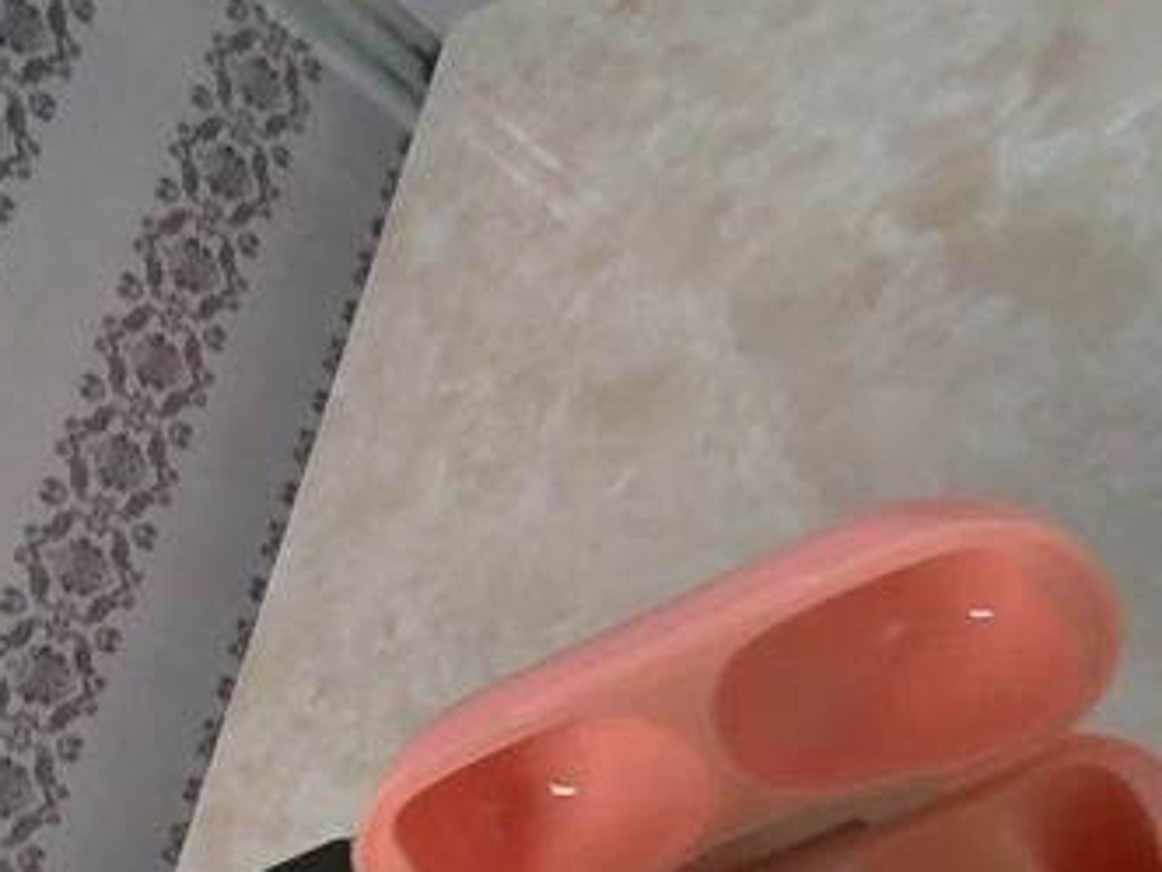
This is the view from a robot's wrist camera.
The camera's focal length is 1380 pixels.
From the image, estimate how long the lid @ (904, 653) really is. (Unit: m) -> I'd put the lid @ (904, 653) at 0.060 metres.
